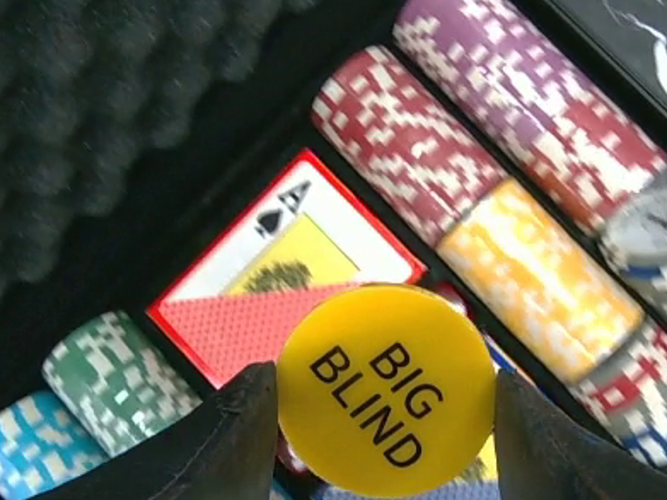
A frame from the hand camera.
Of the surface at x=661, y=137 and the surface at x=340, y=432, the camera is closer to the surface at x=340, y=432.
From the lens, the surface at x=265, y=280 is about 261 millimeters away.
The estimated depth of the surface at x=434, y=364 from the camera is 140 millimeters.
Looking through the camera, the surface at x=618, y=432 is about 222 millimeters away.
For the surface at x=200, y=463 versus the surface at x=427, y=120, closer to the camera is the surface at x=200, y=463.
